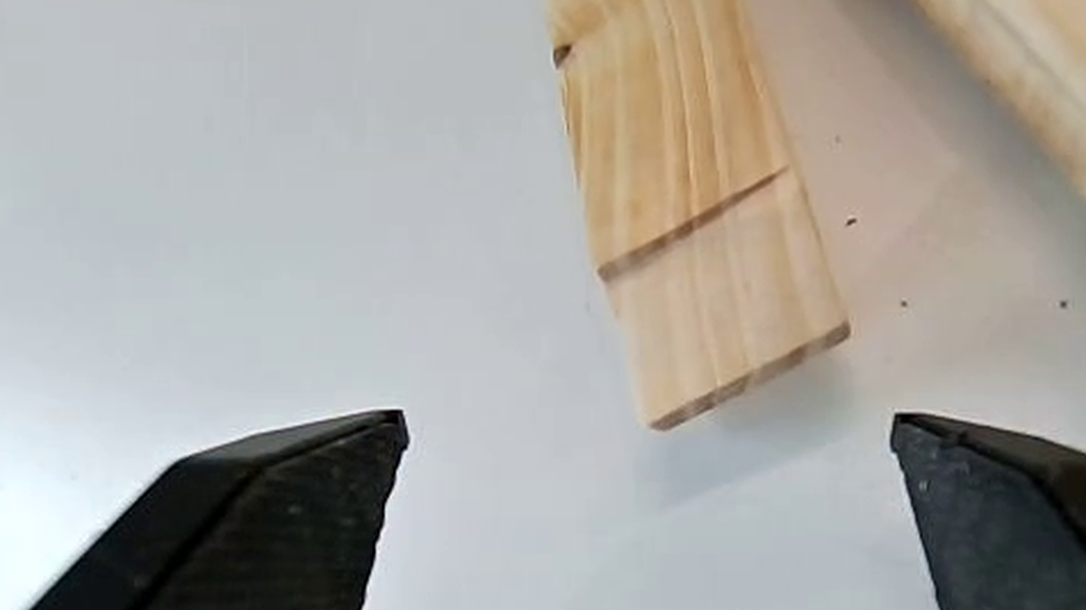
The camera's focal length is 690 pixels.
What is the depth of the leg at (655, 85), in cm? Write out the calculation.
True span ≈ 3.5 cm
Endpoints: (566, 115), (752, 54)
Apparent span = √((752 − 566)² + (115 − 54)²) = 196 px
Depth = focal length × true span ÷ apparent span = 690 × 3.5 ÷ 196 = 12.3 cm
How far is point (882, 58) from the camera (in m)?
0.126
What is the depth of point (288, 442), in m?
0.076
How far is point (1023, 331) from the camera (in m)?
0.103
